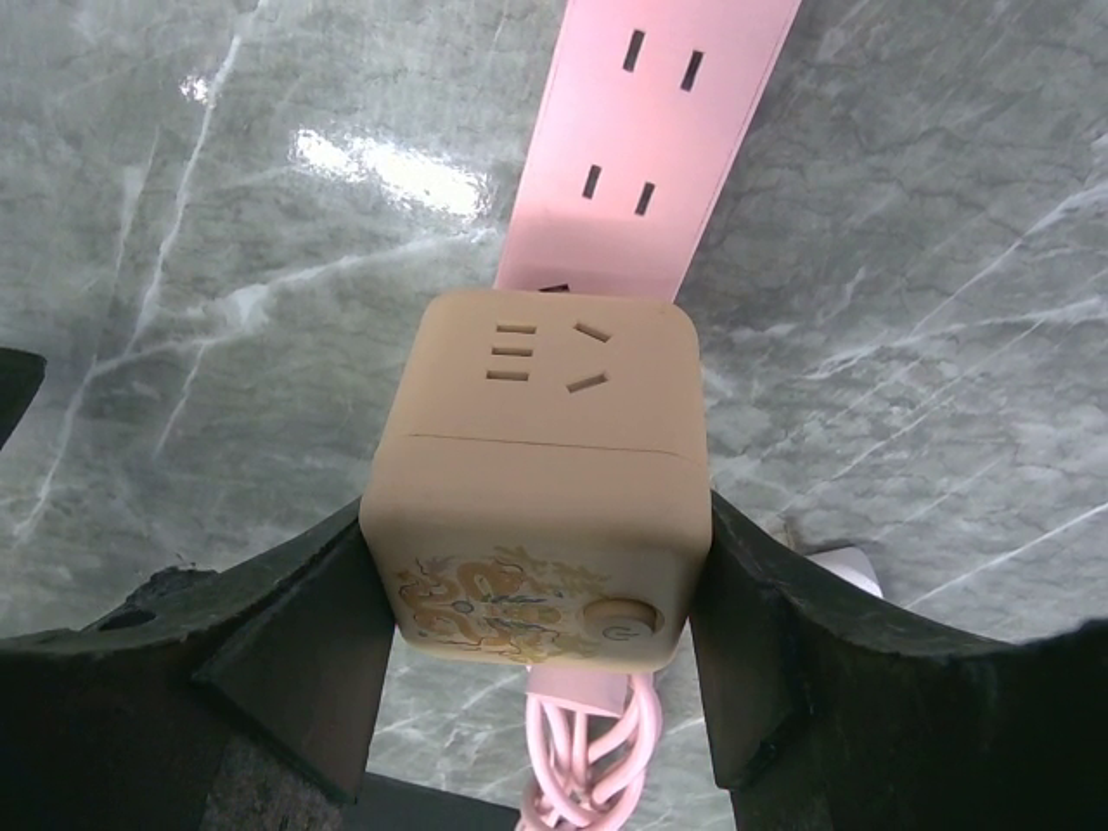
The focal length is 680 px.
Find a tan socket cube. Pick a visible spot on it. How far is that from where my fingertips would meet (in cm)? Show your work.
Where the fingertips would meet: at (542, 496), depth: about 14.9 cm
Tan socket cube: at (537, 506), depth: about 10.3 cm
Ahead = object depth - fingertip depth = 10.3 - 14.9 = -4.6 cm
Right of the fingertips: about 0.1 cm
Down from the fingertips: about -0.4 cm
Straight-line distance = sqrt(ahead^2 + right^2 + down^2) = sqrt((-4.6)^2 + 0.1^2 + (-0.4)^2) = 4.6 cm
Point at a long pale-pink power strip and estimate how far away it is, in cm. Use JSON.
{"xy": [655, 82], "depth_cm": 14.1}
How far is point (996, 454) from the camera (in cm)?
22.0
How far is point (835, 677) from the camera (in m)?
0.062
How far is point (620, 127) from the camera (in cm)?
14.6
